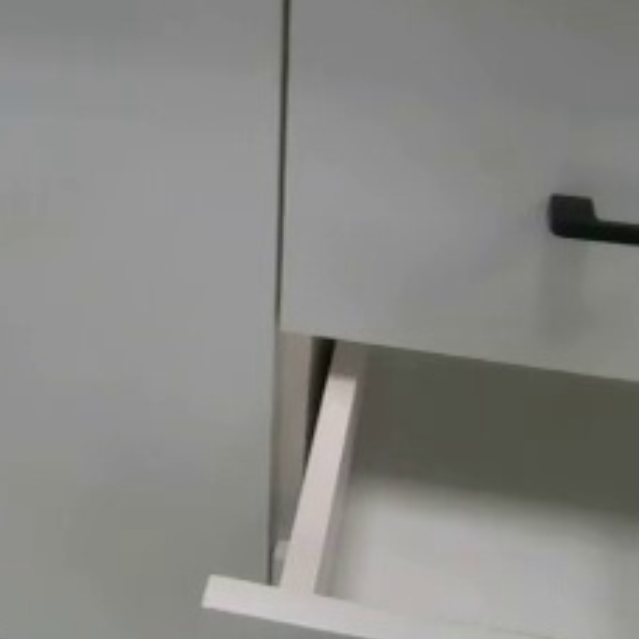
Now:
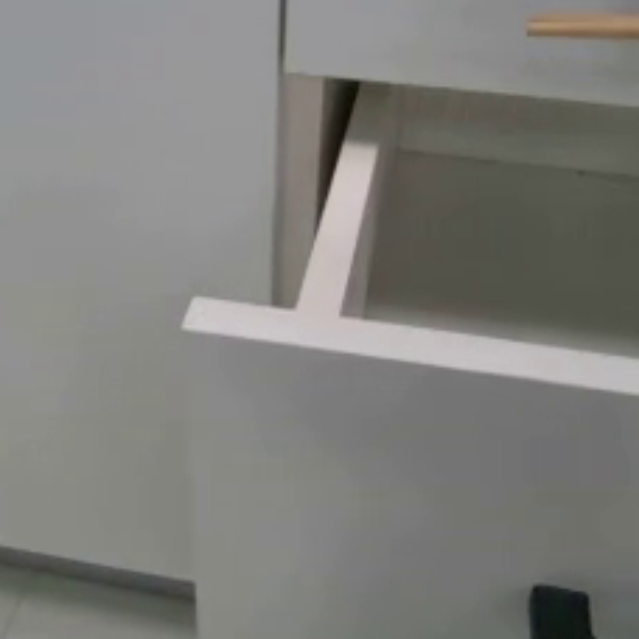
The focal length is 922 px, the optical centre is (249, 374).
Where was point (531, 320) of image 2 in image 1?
[487, 486]
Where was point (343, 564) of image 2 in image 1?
out of view
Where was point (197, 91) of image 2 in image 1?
[209, 339]
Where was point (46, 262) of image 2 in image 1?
[81, 446]
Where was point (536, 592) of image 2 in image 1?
out of view
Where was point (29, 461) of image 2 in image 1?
[61, 586]
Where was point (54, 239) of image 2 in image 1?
[88, 431]
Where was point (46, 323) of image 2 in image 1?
[79, 489]
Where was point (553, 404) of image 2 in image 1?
out of view
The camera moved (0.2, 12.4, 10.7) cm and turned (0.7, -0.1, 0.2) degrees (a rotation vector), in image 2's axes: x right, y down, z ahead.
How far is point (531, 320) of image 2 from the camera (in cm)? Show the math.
Same point in image 1: (487, 486)
Lens distortion: small
Corrected for the turn = (487, 486) rotated by (-0.7, 0.1, -0.2) degrees = (489, 497)
Shift in y = 497 - 320 = 177 px
Pixels from centre = 497 - 374 = 123 px
Depth = (focal length * move down - pixels from centre * move ahead) / shift = (922 * 12.4 - 123 * 10.7) / 177 = (11432.8 - 1316.1) / 177 = 10116.7 / 177 = 57.2 cm
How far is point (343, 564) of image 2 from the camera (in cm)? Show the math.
Same point in image 1: out of view, so can't triangulate
Depth by eye ≈ 36.4 cm
